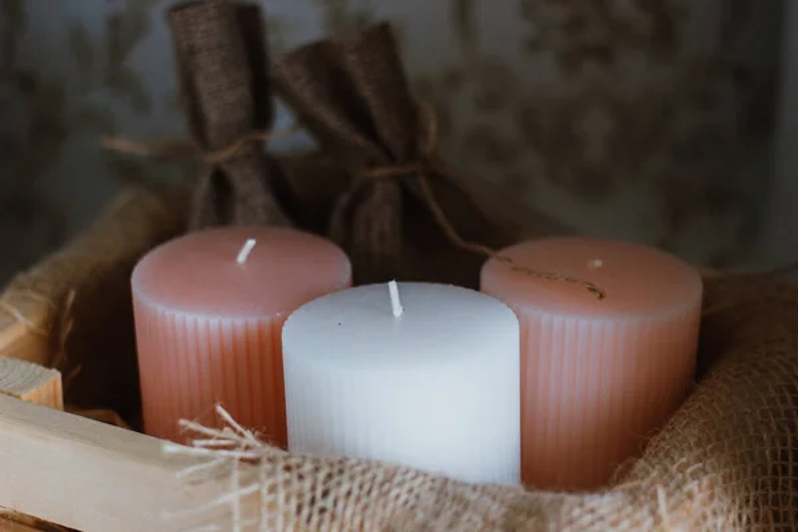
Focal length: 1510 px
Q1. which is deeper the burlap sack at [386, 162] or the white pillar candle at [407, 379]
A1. My answer is the burlap sack.

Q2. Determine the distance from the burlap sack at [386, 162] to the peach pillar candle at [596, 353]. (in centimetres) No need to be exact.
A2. approx 13 centimetres

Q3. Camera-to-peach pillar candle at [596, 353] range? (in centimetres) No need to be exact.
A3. I'd say 48 centimetres.

